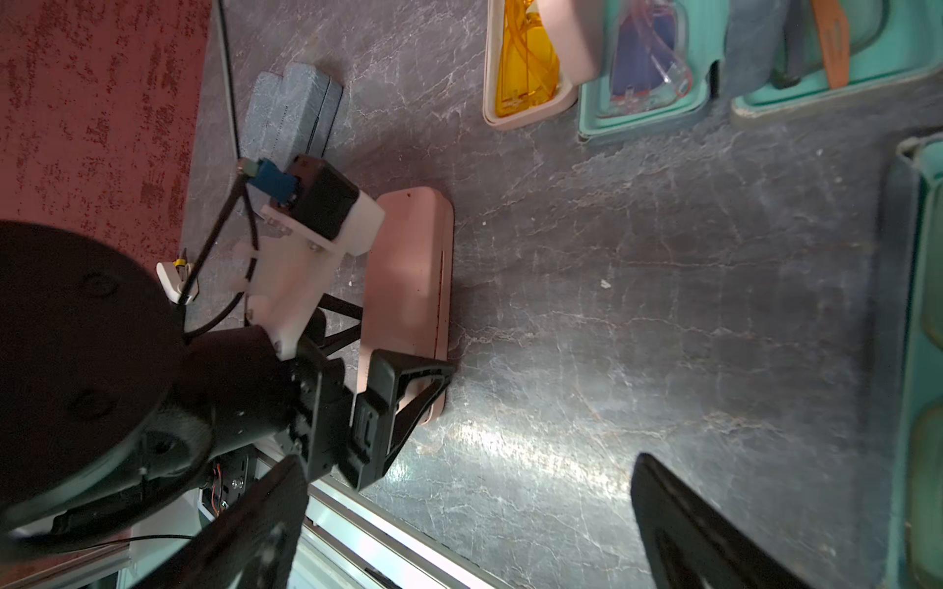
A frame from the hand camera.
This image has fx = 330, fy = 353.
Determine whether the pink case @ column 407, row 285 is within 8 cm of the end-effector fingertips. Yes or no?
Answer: No.
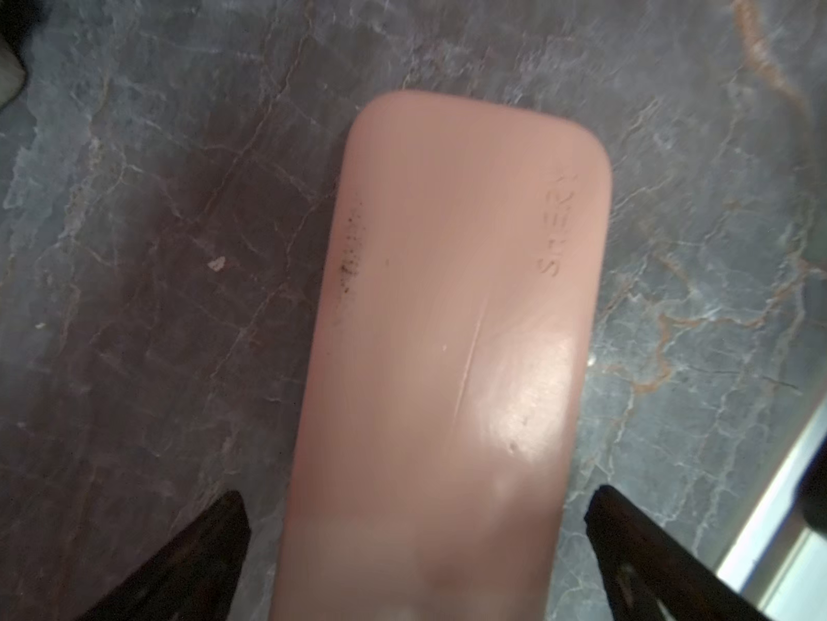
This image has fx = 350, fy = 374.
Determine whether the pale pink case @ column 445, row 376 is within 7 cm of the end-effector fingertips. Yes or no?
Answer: Yes.
